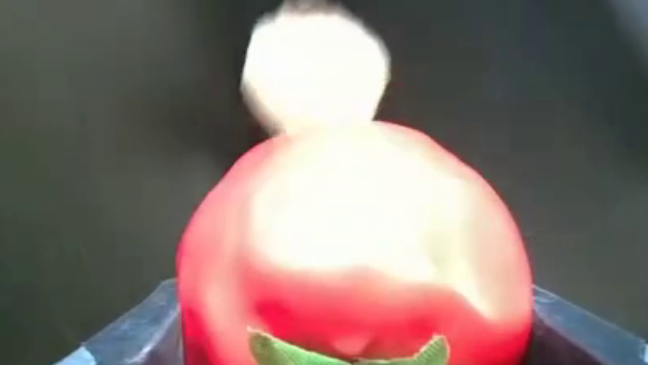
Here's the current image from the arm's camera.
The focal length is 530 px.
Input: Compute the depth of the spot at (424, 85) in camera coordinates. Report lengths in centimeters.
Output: Approximately 18.8 cm.
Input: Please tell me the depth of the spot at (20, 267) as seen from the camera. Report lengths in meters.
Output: Approximately 0.185 m.
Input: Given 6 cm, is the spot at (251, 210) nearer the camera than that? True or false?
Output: False.
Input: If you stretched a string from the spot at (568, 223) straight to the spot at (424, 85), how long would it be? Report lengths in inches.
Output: Approximately 3.2 in.
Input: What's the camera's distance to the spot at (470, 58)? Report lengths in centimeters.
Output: Approximately 18.7 cm.
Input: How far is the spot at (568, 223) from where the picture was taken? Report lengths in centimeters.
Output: Approximately 20.9 cm.
